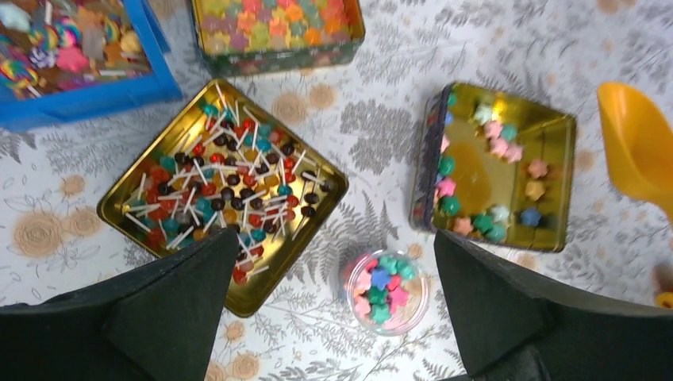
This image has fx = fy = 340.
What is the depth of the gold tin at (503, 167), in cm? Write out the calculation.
Physical size ≈ 18.3 cm
Edges: (419, 154), (571, 178)
Apparent size = sqrt((571 - 419)^2 + (178 - 154)^2) = 154 px
Distance = focal length * physical size / apparent size = 340 * 18.3 / 154 = 40.4 cm
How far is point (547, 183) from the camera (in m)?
0.425
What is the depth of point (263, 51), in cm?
33.6
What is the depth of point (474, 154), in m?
0.427
